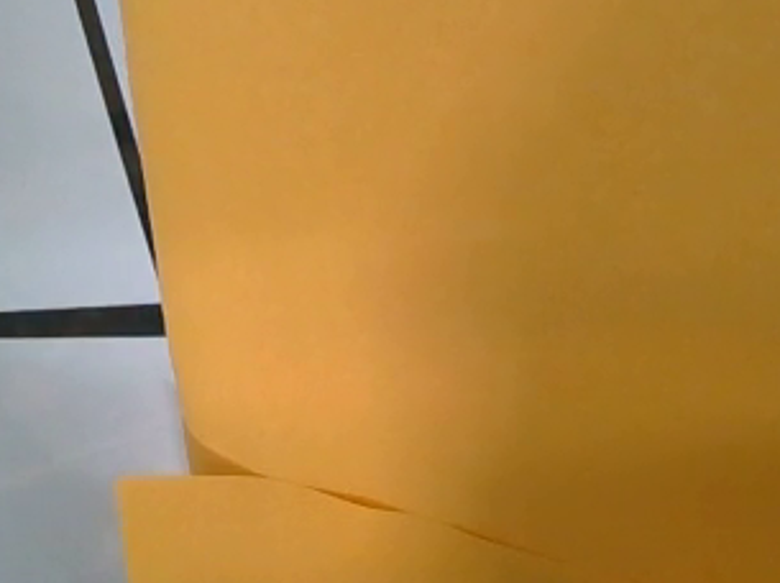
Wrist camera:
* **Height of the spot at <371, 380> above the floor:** 0.0 cm
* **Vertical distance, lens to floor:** 6.0 cm
